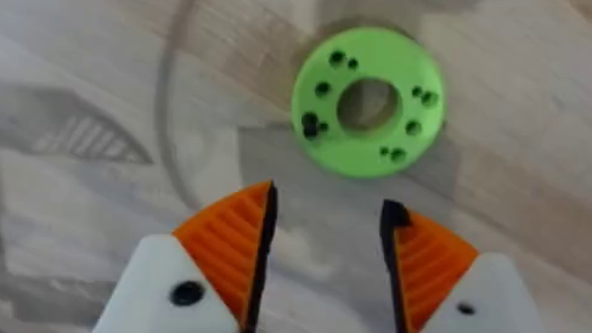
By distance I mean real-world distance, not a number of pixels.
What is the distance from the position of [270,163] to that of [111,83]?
105 millimetres

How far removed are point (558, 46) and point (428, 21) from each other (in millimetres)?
80

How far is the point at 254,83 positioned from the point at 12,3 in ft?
0.450

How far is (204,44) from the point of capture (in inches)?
10.28

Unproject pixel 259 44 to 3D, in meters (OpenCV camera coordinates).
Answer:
(-0.021, -0.070, 0.260)

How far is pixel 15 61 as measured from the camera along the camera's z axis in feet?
0.880

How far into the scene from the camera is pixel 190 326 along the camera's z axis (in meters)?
0.133

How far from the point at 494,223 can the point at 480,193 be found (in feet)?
0.086

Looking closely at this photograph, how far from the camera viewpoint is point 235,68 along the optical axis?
0.266 meters

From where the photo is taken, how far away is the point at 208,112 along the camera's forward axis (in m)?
0.276

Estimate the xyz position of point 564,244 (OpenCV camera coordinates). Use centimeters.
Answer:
(19.2, 5.6, 30.6)

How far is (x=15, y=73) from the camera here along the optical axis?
27.1cm

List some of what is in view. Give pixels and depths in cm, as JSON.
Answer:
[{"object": "bench", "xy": [585, 151], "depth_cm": 27.9}]

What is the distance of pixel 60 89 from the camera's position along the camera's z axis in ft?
0.898

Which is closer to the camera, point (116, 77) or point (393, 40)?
point (393, 40)

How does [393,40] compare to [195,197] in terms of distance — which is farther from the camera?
[195,197]

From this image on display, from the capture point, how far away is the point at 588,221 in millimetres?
299

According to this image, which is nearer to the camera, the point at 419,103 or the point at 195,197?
the point at 419,103
